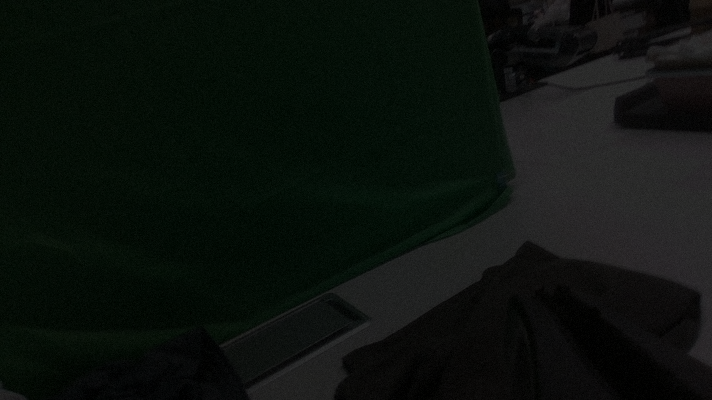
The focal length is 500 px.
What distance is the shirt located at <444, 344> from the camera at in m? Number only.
0.519
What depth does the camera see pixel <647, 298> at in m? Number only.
0.518
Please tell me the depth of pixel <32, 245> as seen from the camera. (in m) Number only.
0.562
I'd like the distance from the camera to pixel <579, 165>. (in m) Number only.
1.024
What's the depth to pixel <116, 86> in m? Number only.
0.574
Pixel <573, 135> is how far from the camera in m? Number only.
1.213
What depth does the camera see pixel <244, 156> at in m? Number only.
0.661
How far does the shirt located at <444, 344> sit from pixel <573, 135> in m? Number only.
0.874
